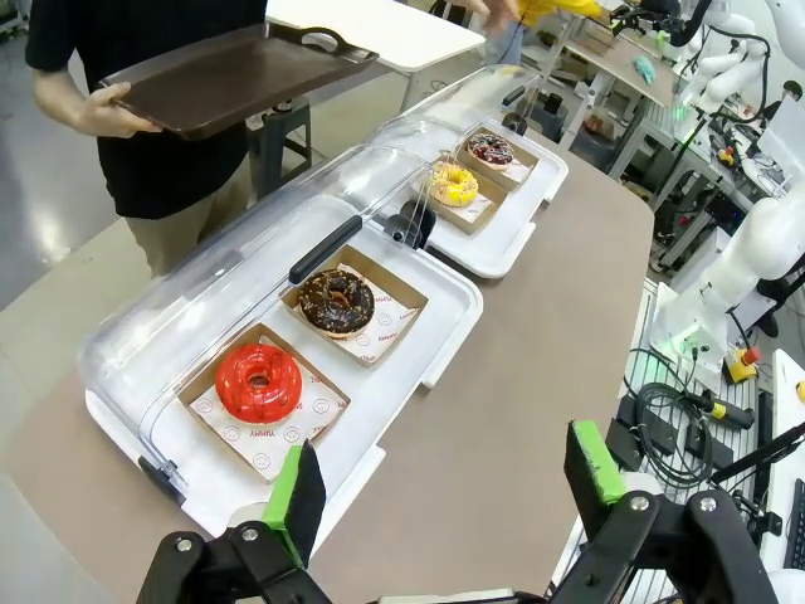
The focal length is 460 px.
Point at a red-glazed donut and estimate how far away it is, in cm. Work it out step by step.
Pixel: (258, 380)
Endpoints: (215, 383), (301, 383)
Span in pixels = 301 - 215 = 86 px
Real span ≈ 9.6 cm
Distance = focal length * real span / span in pixels = 460 * 9.6 / 86 = 51.3 cm
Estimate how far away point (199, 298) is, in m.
0.537
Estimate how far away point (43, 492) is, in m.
0.344
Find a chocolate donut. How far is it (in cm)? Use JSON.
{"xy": [336, 301], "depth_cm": 59.0}
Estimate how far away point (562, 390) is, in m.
0.696
